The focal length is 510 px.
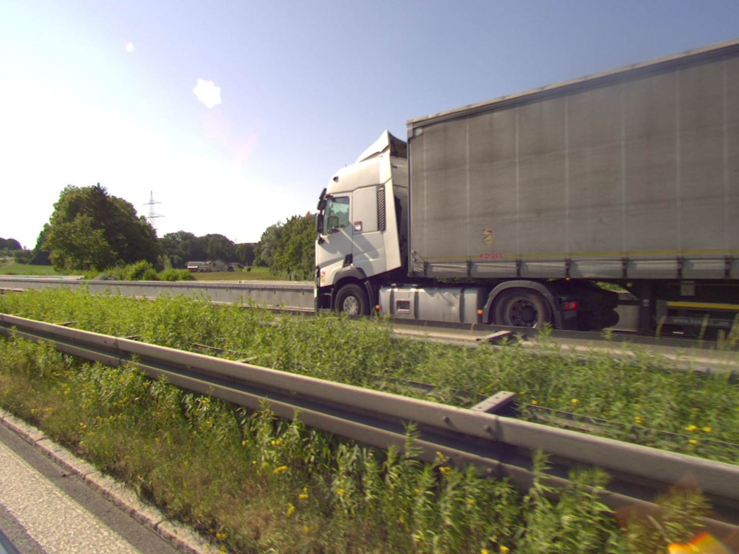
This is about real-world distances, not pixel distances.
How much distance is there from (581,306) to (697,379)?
5.47 meters

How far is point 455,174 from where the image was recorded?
8830 mm

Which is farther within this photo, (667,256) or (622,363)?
(667,256)

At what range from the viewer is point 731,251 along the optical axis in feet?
20.4

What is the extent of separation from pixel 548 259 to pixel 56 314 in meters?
7.34

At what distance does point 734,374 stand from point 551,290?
5851 mm

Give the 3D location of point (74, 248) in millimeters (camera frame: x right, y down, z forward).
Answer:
(-33396, -3244, 57820)

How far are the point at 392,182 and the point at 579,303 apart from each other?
13.5 ft

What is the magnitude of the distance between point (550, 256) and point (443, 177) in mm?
2501

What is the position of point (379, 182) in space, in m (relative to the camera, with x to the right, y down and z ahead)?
(0.21, -1.85, 10.19)

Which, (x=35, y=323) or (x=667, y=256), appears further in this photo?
(x=35, y=323)

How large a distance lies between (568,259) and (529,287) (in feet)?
4.97

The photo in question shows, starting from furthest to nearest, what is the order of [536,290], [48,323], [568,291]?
[568,291] → [536,290] → [48,323]

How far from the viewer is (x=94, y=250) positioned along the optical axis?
61166 mm

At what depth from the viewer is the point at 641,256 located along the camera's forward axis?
6.90 metres

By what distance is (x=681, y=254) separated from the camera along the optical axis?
6597 mm

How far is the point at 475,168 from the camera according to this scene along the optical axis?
8.63 metres

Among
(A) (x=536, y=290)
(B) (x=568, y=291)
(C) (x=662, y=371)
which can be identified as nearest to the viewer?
(C) (x=662, y=371)

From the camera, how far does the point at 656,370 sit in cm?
292

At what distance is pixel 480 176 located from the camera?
8.69 metres

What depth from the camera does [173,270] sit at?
39.9 meters

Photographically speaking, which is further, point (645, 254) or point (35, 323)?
point (35, 323)

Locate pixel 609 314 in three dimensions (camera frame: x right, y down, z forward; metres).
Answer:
(3.55, 0.54, 7.45)
